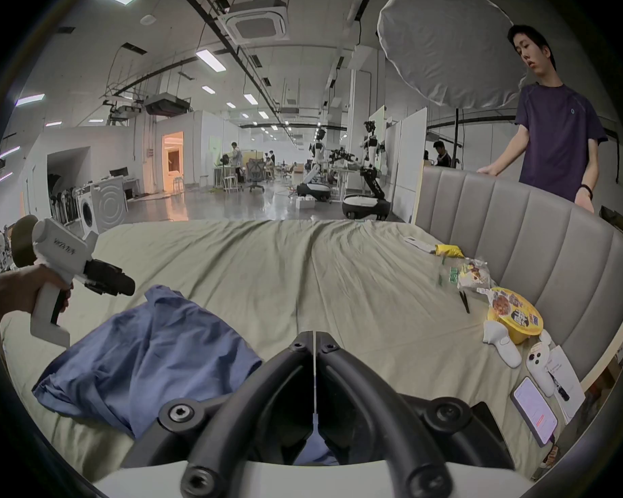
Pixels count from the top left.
Question: Distance between the surface at (394, 128) and the surface at (149, 215) please
Answer in a sentence.
Answer: The surface at (394, 128) and the surface at (149, 215) are 17.6 ft apart.

Question: Distance between the surface at (329, 209) and the surface at (236, 133) please
Answer in a sentence.
Answer: The surface at (329, 209) and the surface at (236, 133) are 18.9 ft apart.

Question: Distance between the surface at (306, 102) and the surface at (398, 172) please
Answer in a sentence.
Answer: The surface at (306, 102) and the surface at (398, 172) are 18.6 ft apart.

Question: Work out how far the surface at (398, 172) is from the camera's viewpoint. Answer in a sentence.
Answer: The z-distance from the camera to the surface at (398, 172) is 9.8 ft.

Question: Check: the surface at (394, 128) nearer than 20 ft to camera? Write 1 for yes and 0 for no.
Answer: 1

Question: What is the distance between the camera and the surface at (149, 215)? Answer in a sentence.
Answer: Seen from the camera, the surface at (149, 215) lies at a depth of 10.4 ft.

